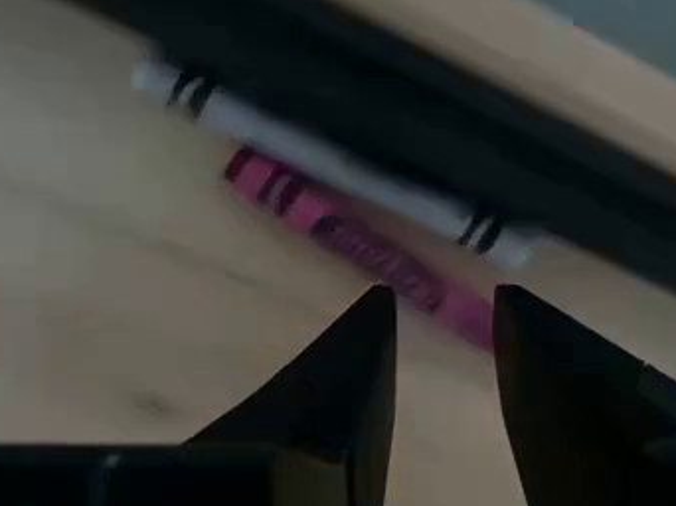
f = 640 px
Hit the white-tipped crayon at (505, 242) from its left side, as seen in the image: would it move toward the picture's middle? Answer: no
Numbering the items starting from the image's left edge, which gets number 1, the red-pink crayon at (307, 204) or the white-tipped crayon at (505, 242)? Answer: the red-pink crayon
